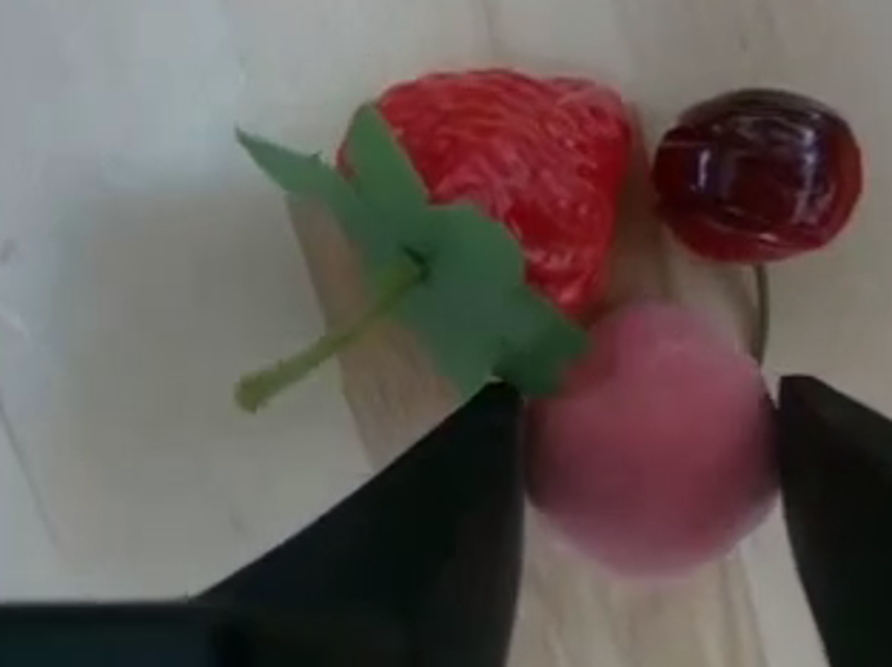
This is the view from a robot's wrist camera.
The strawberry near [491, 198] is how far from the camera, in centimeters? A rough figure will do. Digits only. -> 9
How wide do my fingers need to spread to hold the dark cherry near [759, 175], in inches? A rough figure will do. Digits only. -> 1
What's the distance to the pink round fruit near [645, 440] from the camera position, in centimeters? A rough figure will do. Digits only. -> 10
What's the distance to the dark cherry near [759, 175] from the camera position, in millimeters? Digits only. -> 102
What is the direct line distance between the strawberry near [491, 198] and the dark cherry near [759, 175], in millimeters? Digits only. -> 31
